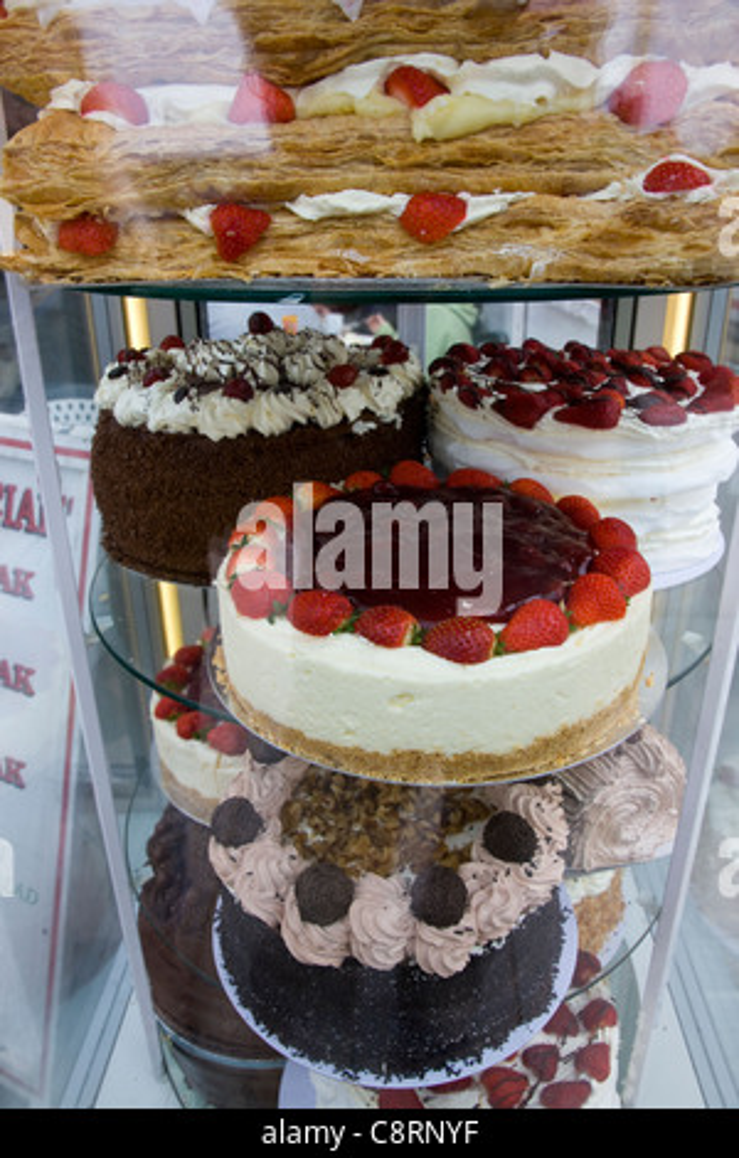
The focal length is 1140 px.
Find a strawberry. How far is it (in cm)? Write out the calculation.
Pixel: (649, 94)
Endpoints: (619, 117), (683, 72)
Size in pixels = √((683 - 619)² + (117 - 72)²) = 78 px
True size ≈ 4.0 cm
Distance from the camera = focal length · true size / size in pixels = 1140 · 4.0 / 78 = 58.5 cm
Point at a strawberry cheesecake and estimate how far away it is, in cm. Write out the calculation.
Pixel: (434, 624)
Endpoints: (222, 619), (646, 634)
Size in pixels = √((646 - 222)² + (634 - 619)²) = 424 px
True size ≈ 27.4 cm
Distance from the camera = focal length · true size / size in pixels = 1140 · 27.4 / 424 = 73.7 cm
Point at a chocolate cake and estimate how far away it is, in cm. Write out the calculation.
Pixel: (237, 434)
Endpoints: (94, 493), (417, 360)
Size in pixels = √((417 - 94)² + (493 - 360)²) = 349 px
True size ≈ 27.9 cm
Distance from the camera = focal length · true size / size in pixels = 1140 · 27.9 / 349 = 91.1 cm
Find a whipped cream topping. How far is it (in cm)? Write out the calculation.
Pixel: (390, 895)
Endpoints: (215, 870), (555, 888)
Size in pixels = √((555 - 215)² + (888 - 870)²) = 340 px
True size ≈ 22.8 cm
Distance from the camera = focal length · true size / size in pixels = 1140 · 22.8 / 340 = 76.4 cm
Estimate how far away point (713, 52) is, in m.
0.58
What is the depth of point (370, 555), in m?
0.77
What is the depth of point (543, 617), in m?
0.72
